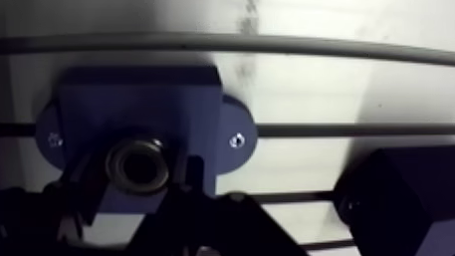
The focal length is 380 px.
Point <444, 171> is 2.9 centimeters above the table.
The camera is 17.7 centimeters above the table.
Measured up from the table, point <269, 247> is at 10.7 centimeters.
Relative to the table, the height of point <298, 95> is 0.0 centimeters.
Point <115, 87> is 2.3 centimeters above the table.
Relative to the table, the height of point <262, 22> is 0.0 centimeters.
